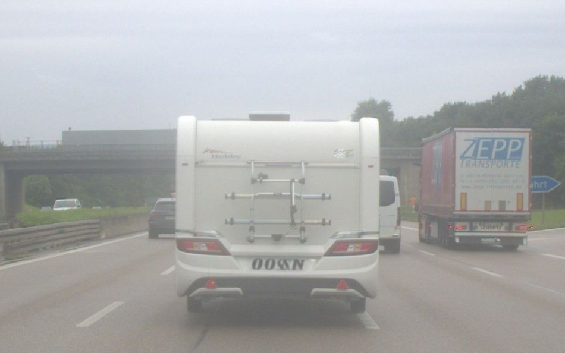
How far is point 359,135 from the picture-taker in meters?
23.2

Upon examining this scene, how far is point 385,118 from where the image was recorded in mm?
23345

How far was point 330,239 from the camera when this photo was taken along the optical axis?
23128 millimetres

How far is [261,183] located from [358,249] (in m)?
1.33

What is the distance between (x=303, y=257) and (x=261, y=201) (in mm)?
782

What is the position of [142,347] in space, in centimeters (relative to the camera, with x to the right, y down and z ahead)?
(-141, 172, 2055)

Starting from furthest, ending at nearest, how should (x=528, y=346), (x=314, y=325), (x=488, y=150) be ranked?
(x=488, y=150), (x=314, y=325), (x=528, y=346)

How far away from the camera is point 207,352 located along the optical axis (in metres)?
20.2

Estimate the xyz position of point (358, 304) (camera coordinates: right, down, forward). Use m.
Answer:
(0.87, 1.47, 23.43)

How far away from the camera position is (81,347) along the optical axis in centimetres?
2058

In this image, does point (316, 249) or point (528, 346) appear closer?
point (528, 346)

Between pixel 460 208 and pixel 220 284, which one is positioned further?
pixel 460 208

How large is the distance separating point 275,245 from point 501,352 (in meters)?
3.67

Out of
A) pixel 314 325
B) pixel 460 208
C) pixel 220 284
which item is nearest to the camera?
pixel 220 284

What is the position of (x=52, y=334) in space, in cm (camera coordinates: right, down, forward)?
(-254, 174, 2251)

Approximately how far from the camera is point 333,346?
21.1 metres

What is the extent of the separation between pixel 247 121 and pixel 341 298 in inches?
146

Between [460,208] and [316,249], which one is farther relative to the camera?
[460,208]

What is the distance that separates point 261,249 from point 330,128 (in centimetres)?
158

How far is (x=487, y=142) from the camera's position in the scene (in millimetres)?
64571

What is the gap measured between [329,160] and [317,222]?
763mm

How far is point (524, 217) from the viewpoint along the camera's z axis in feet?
213

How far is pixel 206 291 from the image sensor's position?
22.9 m
